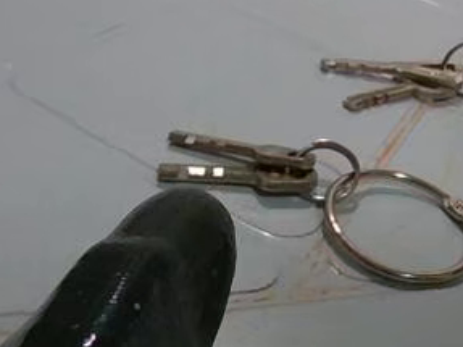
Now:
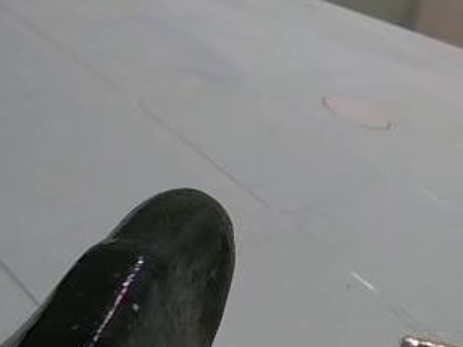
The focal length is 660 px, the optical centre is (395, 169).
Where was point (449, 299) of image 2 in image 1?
[369, 36]
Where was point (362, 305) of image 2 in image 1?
[281, 45]
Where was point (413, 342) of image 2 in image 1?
[331, 63]
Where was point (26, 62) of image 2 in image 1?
out of view
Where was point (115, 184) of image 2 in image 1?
out of view
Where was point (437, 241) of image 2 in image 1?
[359, 0]
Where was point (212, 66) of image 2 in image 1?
out of view
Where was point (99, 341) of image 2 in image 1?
on the gripper
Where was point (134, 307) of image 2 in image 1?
on the gripper
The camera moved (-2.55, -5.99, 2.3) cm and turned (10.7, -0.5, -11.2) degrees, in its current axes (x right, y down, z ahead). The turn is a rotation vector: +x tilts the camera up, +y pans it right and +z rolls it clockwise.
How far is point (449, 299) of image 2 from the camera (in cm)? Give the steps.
Same point in image 1: (369, 36)
Lens distortion: small
Corrected for the turn = (369, 36) rotated by (-10.7, 0.5, 11.2) degrees = (389, 158)
Parallax in y = 158 − 299 = -141 px
Pixels from centre = 158 − 169 = -11 px
Depth = (focal length × move down − pixels from centre × move ahead) / parallax = (660 × (-5.99) − (-11) × 2.3) / (-141) = (-3953.4 − (-25.3)) / (-141) = -3928.1 / (-141) = 27.9 cm
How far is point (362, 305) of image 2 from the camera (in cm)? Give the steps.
Same point in image 1: (281, 45)
Lens distortion: small
Corrected for the turn = (281, 45) rotated by (-10.7, 0.5, 11.2) degrees = (303, 150)
Parallax in y = 150 − 305 = -155 px
Pixels from centre = 150 − 169 = -19 px
Depth = (focal length × move down − pixels from centre × move ahead) / parallax = (660 × (-5.99) − (-19) × 2.3) / (-155) = (-3953.4 − (-43.7)) / (-155) = -3909.7 / (-155) = 25.2 cm
